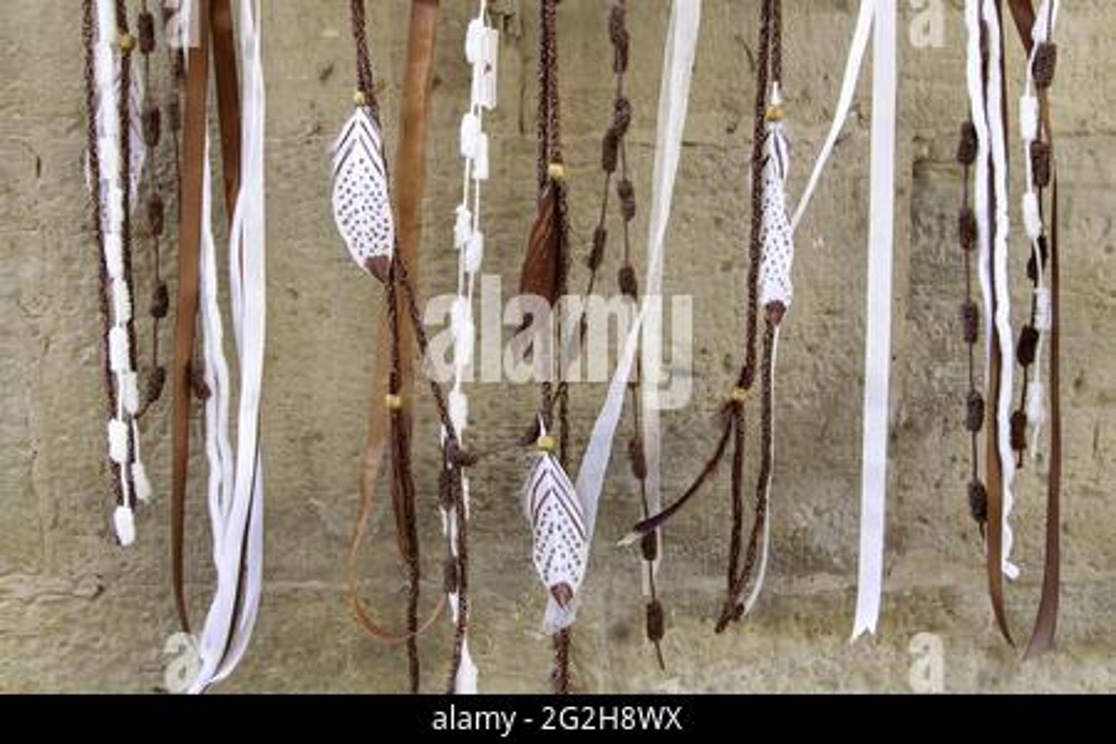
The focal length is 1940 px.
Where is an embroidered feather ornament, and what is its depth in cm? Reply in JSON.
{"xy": [777, 217], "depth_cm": 78.6}
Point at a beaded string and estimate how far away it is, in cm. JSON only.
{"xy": [973, 323], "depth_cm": 84.0}
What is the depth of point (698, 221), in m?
0.86
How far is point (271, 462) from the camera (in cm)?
86.1
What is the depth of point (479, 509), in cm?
86.7
